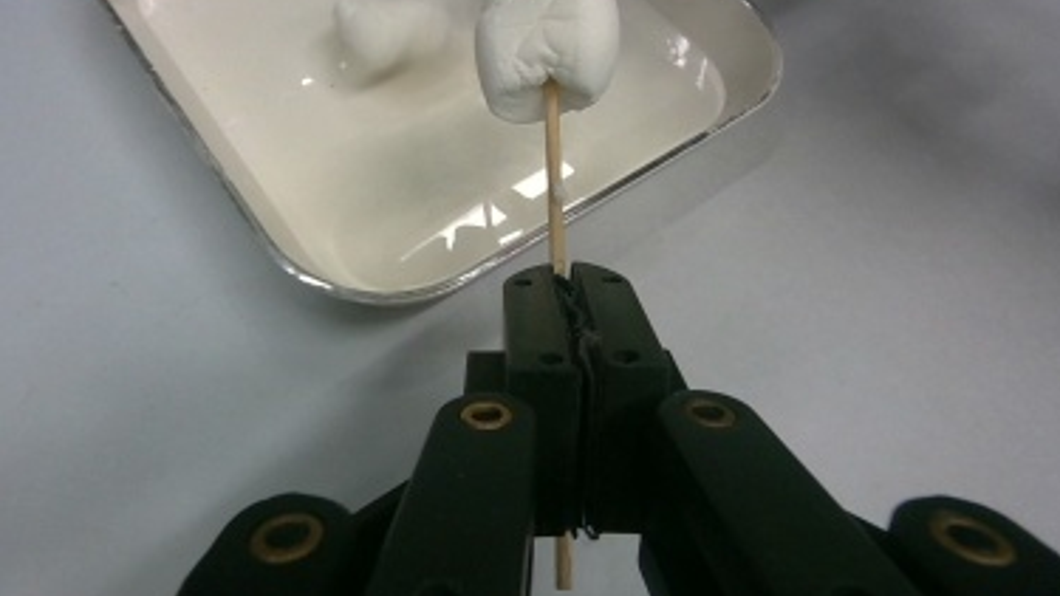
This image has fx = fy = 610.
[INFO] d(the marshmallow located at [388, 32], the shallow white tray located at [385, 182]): 5.1 centimeters
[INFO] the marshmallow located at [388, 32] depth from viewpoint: 17.4 centimeters
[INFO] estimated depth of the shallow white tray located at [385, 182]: 15.3 centimeters
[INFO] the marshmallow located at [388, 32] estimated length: 3.0 centimeters
